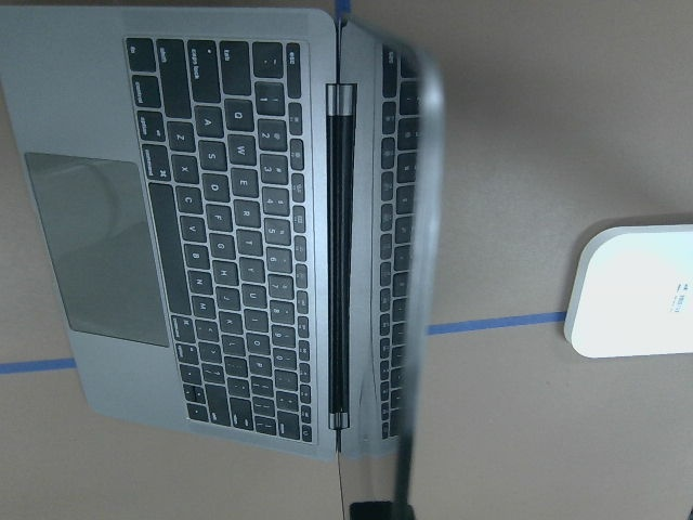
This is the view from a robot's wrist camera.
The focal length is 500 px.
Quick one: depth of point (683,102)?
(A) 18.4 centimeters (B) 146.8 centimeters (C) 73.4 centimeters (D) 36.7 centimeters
D
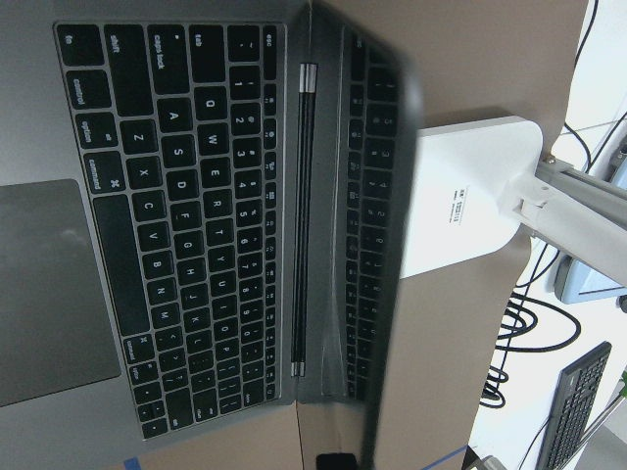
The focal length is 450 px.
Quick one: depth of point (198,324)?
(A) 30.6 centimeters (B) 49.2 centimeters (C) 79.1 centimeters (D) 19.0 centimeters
A
